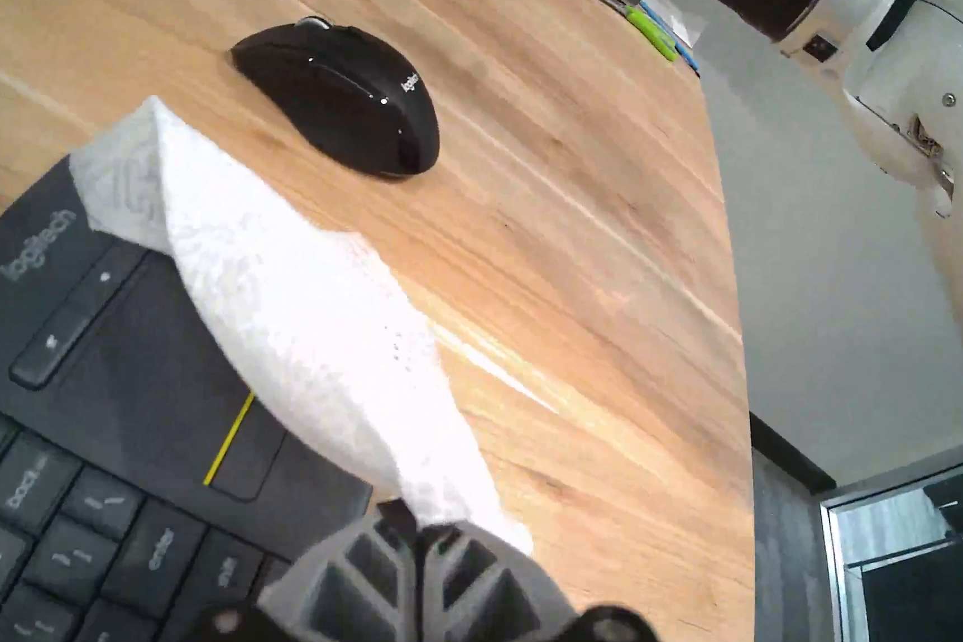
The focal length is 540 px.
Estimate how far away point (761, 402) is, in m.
1.683
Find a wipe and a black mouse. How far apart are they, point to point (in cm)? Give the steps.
Wipe: at (303, 308), depth: about 15.4 cm
Black mouse: at (358, 100), depth: about 23.2 cm
Offset across the image: about 10.1 cm
Depth offset = 23.2 - 15.4 = 7.8 cm
Total distance = sqrt(offset across the image^2 + depth offset^2) = sqrt(10.1^2 + 7.8^2) = 12.8 cm
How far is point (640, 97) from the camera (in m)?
0.529
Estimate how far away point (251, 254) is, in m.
0.156
